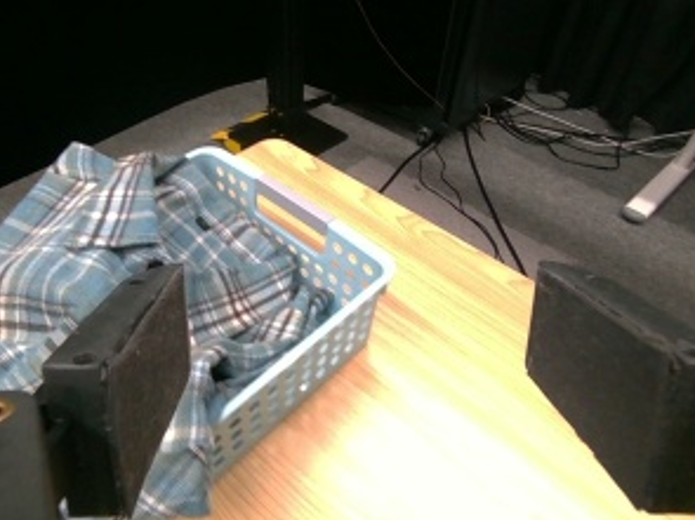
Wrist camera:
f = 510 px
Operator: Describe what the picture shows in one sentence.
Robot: A blue plaid shirt lies in and over the side of a pale blue plastic basket on a wooden table, with black gripper fingers in the foreground and cables on the floor behind.
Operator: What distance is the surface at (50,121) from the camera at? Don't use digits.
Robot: Fifty-two inches.
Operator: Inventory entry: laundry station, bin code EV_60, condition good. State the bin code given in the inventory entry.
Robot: EV_60
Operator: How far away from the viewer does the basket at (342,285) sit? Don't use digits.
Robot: Fifteen inches.
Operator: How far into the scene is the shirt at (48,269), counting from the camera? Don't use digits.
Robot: Eleven inches.
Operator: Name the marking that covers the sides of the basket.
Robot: Rows of small holes
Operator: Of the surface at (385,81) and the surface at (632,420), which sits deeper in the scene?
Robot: The surface at (385,81).
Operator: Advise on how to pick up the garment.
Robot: Pinch a raised fold of the fabric and lift slowly so it doesn't snag on the basket.
